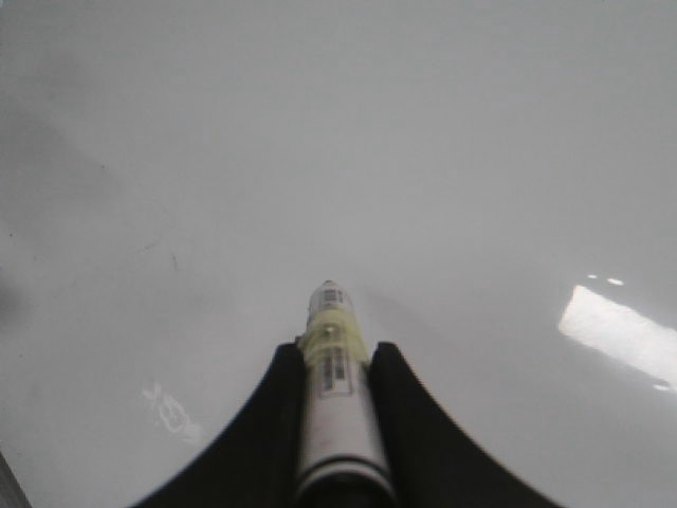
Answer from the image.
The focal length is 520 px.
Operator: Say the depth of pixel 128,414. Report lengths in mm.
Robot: 257 millimeters
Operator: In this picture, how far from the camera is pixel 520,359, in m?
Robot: 0.218 meters
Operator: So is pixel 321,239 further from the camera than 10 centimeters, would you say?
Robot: yes
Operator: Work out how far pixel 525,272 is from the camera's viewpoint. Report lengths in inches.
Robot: 9.1 inches
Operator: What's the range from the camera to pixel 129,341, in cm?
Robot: 27.4 centimeters
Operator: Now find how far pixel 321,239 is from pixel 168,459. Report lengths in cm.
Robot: 12.6 centimeters
